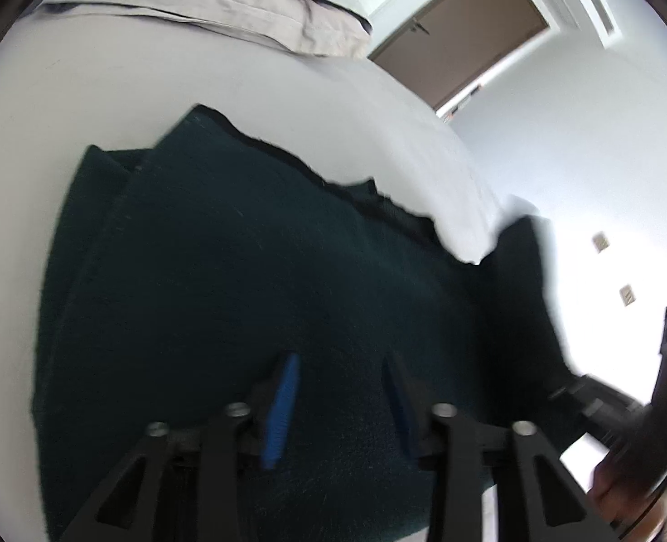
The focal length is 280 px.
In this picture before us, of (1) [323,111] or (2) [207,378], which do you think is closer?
(2) [207,378]

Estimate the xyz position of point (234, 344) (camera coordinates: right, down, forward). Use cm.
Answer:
(-4.0, 2.9, 10.4)

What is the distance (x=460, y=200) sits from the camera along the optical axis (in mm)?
470

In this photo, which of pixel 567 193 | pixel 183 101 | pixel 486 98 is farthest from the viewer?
pixel 486 98

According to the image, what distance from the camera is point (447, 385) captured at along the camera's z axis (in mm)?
169

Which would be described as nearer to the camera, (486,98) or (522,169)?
(522,169)

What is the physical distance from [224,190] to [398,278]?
0.430ft

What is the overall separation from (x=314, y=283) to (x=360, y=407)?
2.64 inches

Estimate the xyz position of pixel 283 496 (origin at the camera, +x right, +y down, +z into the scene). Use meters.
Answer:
(-0.020, 0.088, 0.081)

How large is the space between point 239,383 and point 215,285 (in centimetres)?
4.1

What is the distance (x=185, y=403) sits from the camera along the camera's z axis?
81 millimetres

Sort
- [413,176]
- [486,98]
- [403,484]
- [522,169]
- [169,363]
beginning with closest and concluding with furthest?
[169,363], [403,484], [413,176], [522,169], [486,98]

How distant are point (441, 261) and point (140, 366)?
257 mm

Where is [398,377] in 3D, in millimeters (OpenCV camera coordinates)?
(24, 39, 95)

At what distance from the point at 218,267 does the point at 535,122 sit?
2.142m

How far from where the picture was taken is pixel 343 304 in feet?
0.488

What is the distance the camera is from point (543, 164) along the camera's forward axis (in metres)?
1.248

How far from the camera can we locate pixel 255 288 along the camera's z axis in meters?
0.121

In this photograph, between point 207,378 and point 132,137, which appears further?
point 132,137

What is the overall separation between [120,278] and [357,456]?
0.420 feet

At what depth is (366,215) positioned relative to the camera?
21.3 centimetres

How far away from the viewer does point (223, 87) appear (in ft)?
0.688

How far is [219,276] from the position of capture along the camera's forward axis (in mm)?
113
